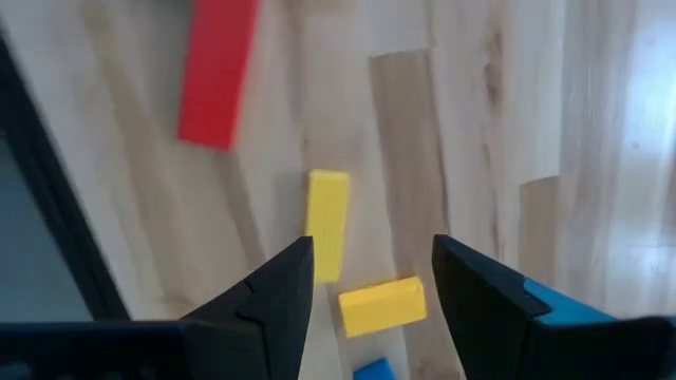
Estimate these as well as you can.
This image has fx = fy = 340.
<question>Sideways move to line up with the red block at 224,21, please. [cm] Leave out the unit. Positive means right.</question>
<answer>-7.2</answer>
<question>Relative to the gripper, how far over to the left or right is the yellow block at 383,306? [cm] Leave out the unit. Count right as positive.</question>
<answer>1.7</answer>
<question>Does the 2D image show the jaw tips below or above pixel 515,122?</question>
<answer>below</answer>
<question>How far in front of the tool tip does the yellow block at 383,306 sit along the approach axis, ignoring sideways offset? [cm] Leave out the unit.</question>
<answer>10.3</answer>
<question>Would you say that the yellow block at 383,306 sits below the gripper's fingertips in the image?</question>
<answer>yes</answer>
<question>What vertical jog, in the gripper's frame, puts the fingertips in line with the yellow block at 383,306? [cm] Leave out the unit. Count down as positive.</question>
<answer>10.7</answer>
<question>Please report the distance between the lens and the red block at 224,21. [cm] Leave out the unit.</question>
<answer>17.3</answer>
